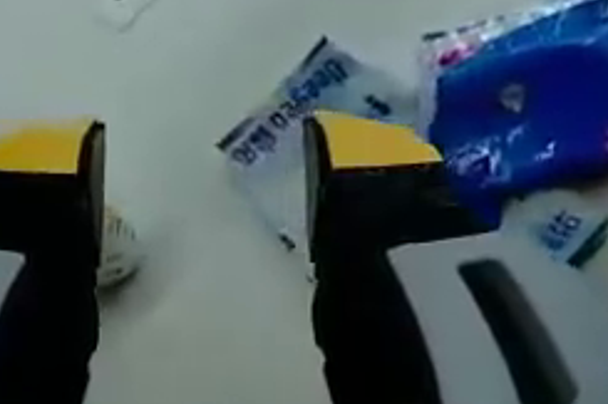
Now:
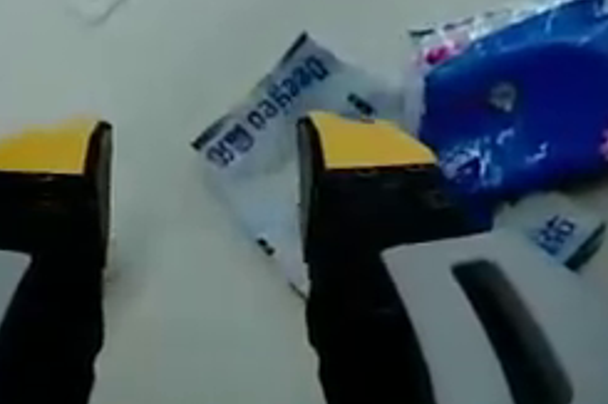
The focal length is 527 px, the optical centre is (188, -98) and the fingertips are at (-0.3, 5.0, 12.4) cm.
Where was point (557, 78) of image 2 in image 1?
[564, 78]
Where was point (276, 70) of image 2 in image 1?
[297, 73]
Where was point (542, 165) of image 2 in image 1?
[550, 163]
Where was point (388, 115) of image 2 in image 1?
[403, 115]
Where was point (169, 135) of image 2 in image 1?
[195, 136]
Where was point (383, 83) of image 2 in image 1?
[399, 84]
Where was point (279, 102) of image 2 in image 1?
[299, 104]
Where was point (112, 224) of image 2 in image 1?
[119, 223]
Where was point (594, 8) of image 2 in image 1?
[600, 10]
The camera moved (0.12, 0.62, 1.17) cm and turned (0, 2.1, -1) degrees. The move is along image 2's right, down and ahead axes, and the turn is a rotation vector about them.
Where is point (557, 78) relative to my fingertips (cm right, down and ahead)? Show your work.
Match in image 1: (564, 78)
Lens distortion: too large to triangulate
Estimated depth ≈ 20.2 cm
Right of the camera ≈ 18.1 cm
Down from the camera ≈ 8.6 cm
From the fingertips = (right, down, depth) - fingertips = (18.1, 8.6, 20.2) - (-0.3, 5.0, 12.4) = (18.4, 3.6, 7.8) cm
Between the fingers? no
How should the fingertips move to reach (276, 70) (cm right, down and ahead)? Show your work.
Match in image 1: (297, 73)
Lens distortion: small
Without the rotation = (297, 73) rotated by (0, -2.1, 1) degrees = (274, 74)
Parallax in y = 74 - 70 = 4 px, too small to triangulate
Estimated depth ≈ 30.4 cm
Right of the camera ≈ 5.3 cm
Down from the camera ≈ 10.2 cm
From the fingertips = (right, down, depth) - fingertips = (5.3, 10.2, 30.4) - (-0.3, 5.0, 12.4) = (5.6, 5.2, 18.0) cm
Between the fingers? no
